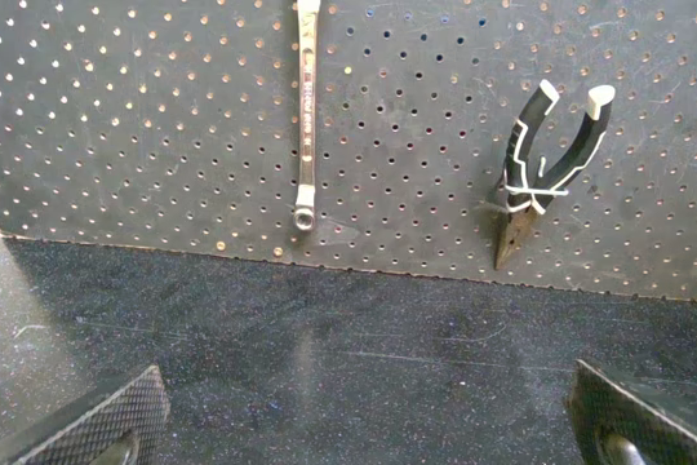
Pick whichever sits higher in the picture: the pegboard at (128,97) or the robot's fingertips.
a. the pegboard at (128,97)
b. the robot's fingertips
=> a.
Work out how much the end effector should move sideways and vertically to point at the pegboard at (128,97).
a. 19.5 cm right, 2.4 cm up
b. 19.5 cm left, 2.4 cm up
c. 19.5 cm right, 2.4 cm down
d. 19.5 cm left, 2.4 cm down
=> b.
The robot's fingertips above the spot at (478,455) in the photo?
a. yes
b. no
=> a.
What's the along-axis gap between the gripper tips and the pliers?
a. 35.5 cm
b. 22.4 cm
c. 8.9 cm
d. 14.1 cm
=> b.
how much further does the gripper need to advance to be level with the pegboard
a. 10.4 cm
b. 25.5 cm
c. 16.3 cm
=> b.
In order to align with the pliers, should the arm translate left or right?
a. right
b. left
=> a.
